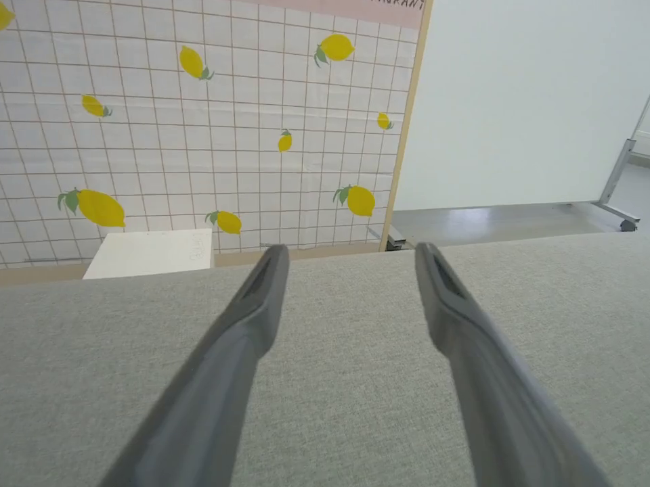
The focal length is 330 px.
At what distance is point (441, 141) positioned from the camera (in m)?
1.047

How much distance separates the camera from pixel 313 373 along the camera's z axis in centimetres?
21.5

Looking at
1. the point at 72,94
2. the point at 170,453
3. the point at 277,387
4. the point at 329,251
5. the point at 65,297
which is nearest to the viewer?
the point at 170,453

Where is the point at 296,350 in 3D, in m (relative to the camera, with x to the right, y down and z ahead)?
(-0.019, 0.073, 0.232)

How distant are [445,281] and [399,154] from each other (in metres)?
0.778

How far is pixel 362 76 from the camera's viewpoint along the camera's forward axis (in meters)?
0.703

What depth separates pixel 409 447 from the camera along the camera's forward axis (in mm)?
177

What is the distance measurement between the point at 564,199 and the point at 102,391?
65.54 inches

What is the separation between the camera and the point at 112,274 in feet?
2.026

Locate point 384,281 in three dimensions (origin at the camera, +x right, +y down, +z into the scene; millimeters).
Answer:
(56, 35, 313)

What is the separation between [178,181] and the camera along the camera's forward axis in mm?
716

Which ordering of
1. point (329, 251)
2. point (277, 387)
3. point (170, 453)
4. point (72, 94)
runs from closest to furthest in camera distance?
point (170, 453)
point (277, 387)
point (72, 94)
point (329, 251)

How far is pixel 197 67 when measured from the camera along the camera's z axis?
0.618 m

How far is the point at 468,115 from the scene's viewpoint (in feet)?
3.364

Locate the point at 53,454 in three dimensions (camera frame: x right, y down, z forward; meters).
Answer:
(-0.134, 0.104, 0.164)

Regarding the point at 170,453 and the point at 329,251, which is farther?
the point at 329,251

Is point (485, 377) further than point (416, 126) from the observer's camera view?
No

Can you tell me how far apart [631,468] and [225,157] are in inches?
28.93

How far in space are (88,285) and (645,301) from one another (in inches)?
20.75

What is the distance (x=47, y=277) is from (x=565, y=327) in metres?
0.942

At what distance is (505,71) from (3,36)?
47.01 inches

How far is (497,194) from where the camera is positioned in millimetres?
1234

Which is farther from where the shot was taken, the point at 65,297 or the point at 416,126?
the point at 416,126
